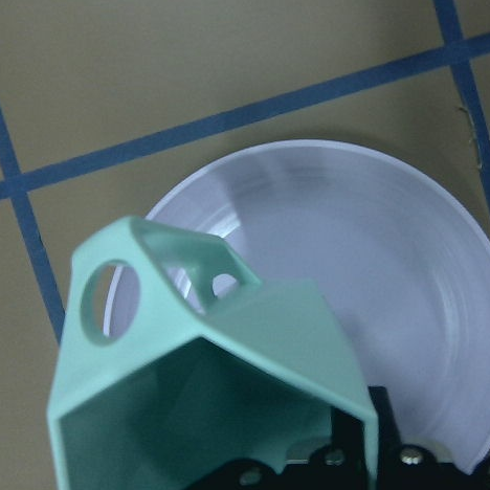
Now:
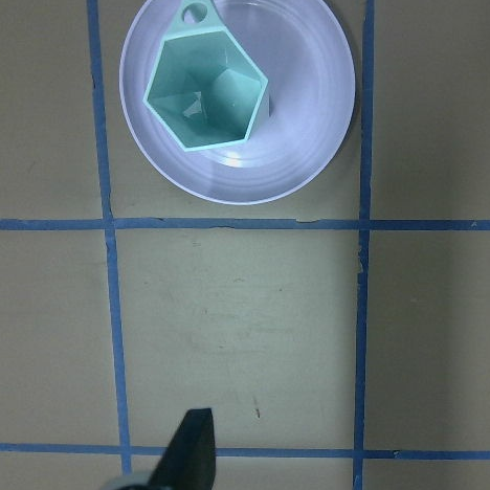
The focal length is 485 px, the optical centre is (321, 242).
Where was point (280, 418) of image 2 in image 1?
out of view
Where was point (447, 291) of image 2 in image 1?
out of view
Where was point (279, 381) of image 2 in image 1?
out of view
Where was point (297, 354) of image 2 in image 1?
out of view
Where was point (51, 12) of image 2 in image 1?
out of view
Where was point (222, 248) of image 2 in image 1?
out of view
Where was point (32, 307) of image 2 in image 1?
out of view
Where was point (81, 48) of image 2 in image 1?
[42, 338]
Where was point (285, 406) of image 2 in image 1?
out of view
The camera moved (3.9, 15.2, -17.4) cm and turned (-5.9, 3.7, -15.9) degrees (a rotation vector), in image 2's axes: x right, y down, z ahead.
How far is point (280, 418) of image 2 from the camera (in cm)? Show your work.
In image 1: out of view, so can't triangulate
Depth by eye: about 49.5 cm
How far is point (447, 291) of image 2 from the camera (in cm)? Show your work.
In image 1: out of view, so can't triangulate
Depth by eye: about 46.7 cm
